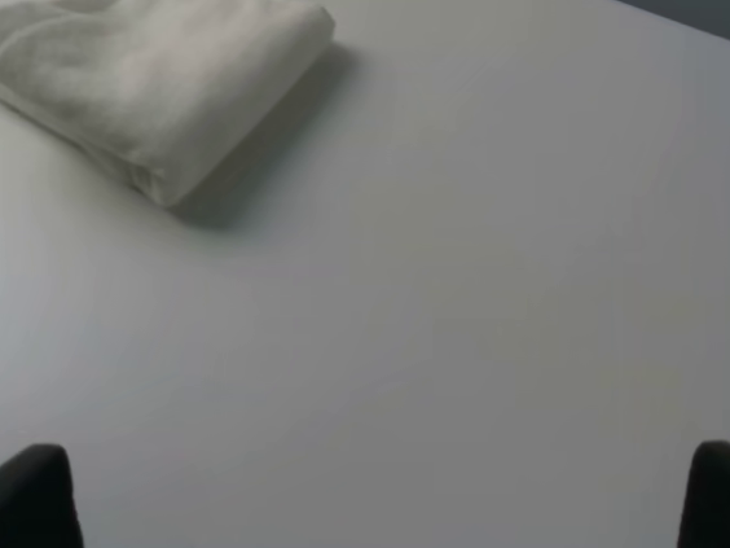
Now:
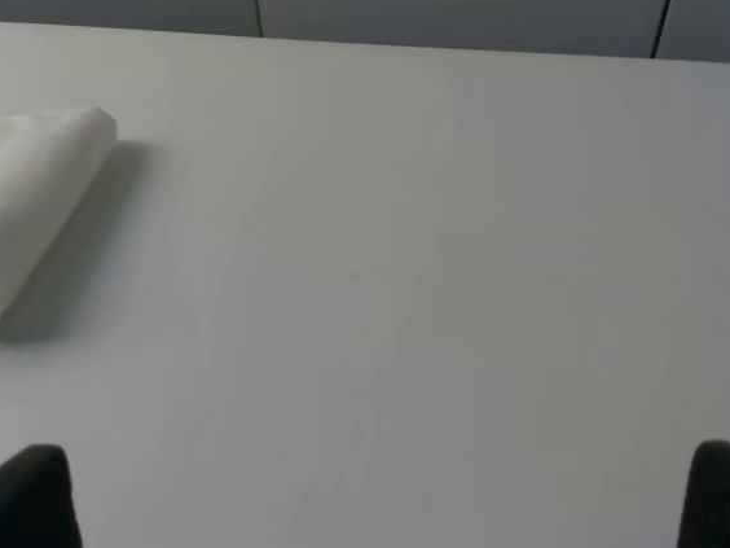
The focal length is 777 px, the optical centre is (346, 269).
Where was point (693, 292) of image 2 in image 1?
out of view
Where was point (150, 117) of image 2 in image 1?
[369, 20]
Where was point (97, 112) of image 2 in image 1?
[320, 10]
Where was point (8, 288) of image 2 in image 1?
[198, 173]
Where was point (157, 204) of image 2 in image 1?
[351, 119]
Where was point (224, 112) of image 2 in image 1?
[443, 35]
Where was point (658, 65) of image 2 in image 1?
out of view
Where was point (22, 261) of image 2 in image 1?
[217, 150]
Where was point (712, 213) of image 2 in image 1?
out of view
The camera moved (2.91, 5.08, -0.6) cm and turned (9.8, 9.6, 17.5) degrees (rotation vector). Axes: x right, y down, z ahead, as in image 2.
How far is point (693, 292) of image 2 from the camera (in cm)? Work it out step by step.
Same point in image 1: out of view, so can't triangulate
Depth by eye ~ 47.6 cm
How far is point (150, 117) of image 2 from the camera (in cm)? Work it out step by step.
Same point in image 1: (369, 20)
Lens distortion: small
With the camera's turn undone = (369, 20) rotated by (-9.8, -9.6, -17.5) degrees = (187, 180)
Shift in y = 180 - 117 = 63 px
Pixels from centre = 180 - 269 = -89 px
Depth = (focal length * move down - pixels from centre * move ahead) / shift = (777 * 5.08 - (-89) * (-0.6)) / 63 = (3947.16 - 53.4) / 63 = 3893.76 / 63 = 61.8 cm
